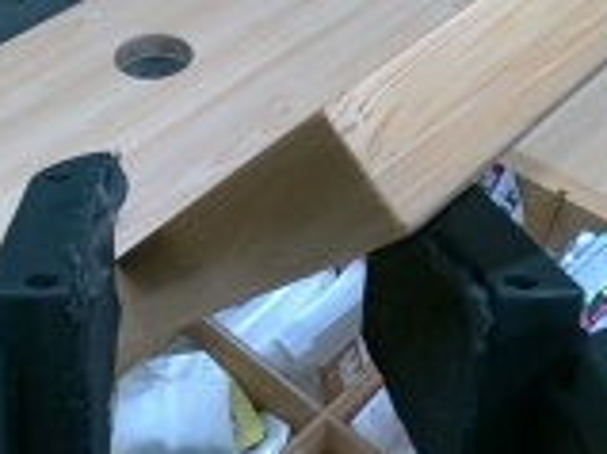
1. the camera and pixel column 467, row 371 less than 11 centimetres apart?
Yes.
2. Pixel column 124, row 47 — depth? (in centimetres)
Roughly 52.4 centimetres from the viewpoint.
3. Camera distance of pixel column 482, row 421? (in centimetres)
The camera is 8.4 centimetres from pixel column 482, row 421.
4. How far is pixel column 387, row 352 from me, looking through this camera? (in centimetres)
That's 10.5 centimetres.
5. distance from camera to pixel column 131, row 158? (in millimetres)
It's about 450 millimetres away.
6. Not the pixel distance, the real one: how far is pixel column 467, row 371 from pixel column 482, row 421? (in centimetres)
That's roughly 0.5 centimetres.
